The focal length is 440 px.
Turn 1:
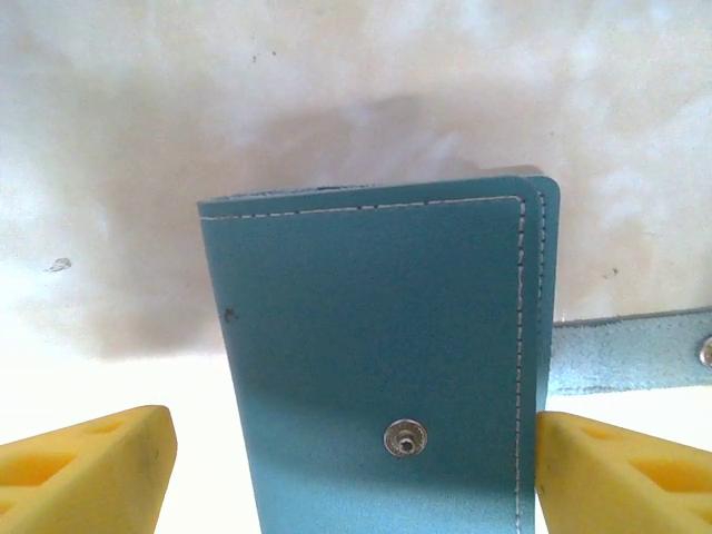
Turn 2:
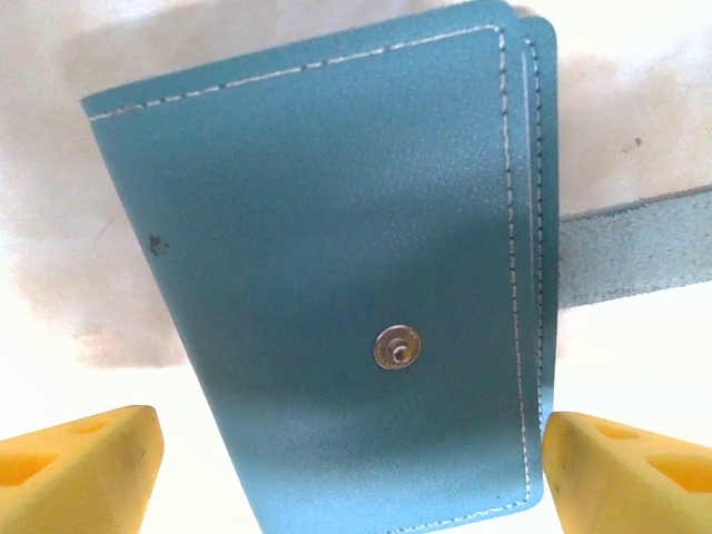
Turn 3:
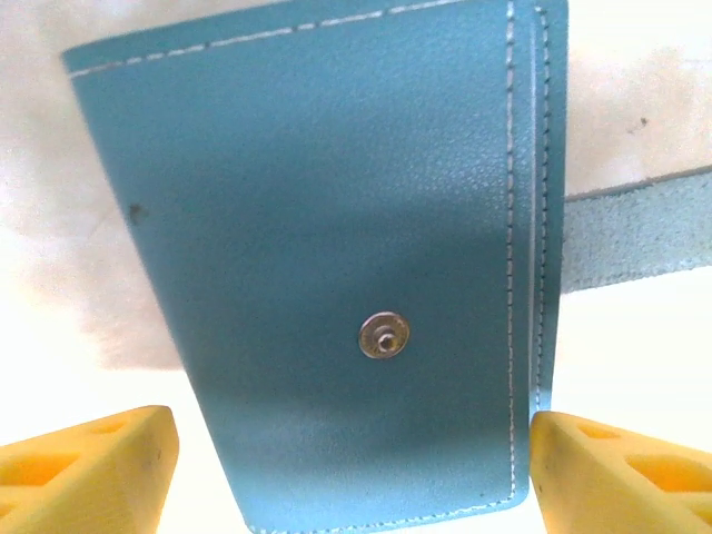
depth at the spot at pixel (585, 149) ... 8.8 centimeters
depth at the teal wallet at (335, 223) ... 6.9 centimeters
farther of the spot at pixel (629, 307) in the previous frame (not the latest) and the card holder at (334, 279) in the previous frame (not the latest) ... The spot at pixel (629, 307) in the previous frame (not the latest)
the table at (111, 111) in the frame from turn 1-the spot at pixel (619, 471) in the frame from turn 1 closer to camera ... The spot at pixel (619, 471) in the frame from turn 1
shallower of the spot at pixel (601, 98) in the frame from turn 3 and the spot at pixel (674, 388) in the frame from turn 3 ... The spot at pixel (601, 98) in the frame from turn 3
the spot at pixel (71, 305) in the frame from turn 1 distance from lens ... 11.7 centimeters
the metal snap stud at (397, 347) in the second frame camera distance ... 8.0 centimeters
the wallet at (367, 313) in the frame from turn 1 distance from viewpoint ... 8.3 centimeters
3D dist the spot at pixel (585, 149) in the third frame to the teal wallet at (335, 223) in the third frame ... 5.6 centimeters
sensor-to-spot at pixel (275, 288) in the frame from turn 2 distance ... 7.6 centimeters
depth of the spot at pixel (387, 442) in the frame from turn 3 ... 8.8 centimeters
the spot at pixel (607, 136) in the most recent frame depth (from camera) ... 8.7 centimeters
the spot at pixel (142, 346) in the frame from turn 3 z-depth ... 10.6 centimeters
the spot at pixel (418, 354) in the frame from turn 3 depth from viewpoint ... 7.9 centimeters
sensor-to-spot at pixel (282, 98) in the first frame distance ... 10.2 centimeters
